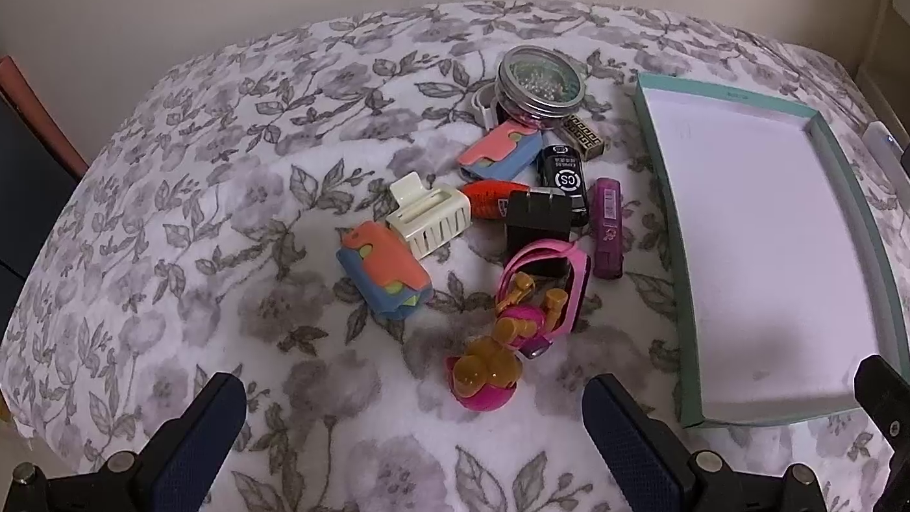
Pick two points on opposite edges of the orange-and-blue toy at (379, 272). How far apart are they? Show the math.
Physical size ~ 4.2 cm
Edge pixels: (357, 287), (410, 252)
Apparent size = sqrt((410 - 357)**2 + (287 - 252)**2) = 64 px
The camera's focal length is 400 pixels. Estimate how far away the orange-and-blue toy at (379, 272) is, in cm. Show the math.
Depth = focal length * physical size / apparent size = 400 * 4.2 / 64 = 26.2 cm
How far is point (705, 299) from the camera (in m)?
0.208
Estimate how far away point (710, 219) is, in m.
0.235
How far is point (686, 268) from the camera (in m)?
0.197
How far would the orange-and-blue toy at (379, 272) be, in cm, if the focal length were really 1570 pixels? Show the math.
Depth = focal length * physical size / apparent size = 1570 * 4.2 / 64 = 103.0 cm
